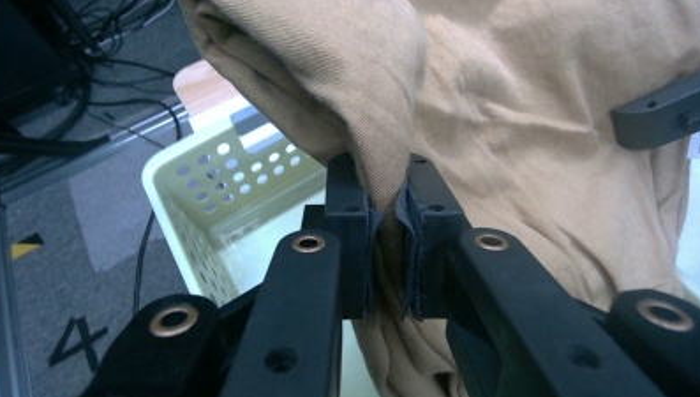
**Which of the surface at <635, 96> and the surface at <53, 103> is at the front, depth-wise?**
The surface at <635, 96> is closer to the camera.

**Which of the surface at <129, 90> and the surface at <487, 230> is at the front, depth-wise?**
The surface at <487, 230> is closer to the camera.

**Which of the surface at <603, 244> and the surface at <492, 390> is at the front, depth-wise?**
The surface at <492, 390> is closer to the camera.

